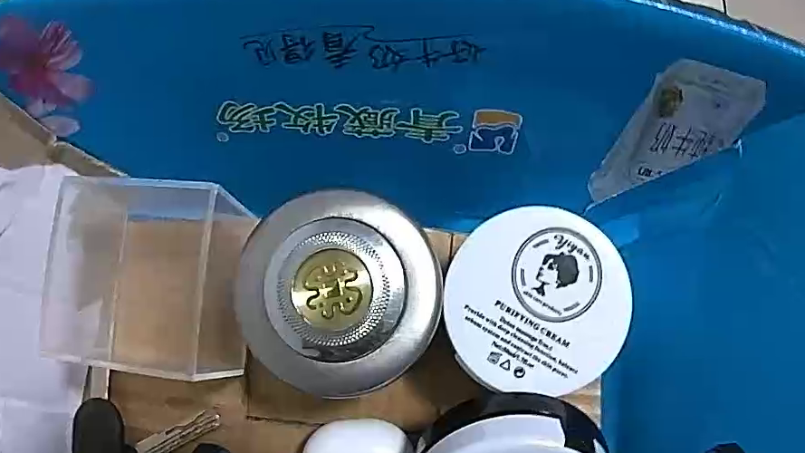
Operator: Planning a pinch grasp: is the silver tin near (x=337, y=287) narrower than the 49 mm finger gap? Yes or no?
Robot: No.
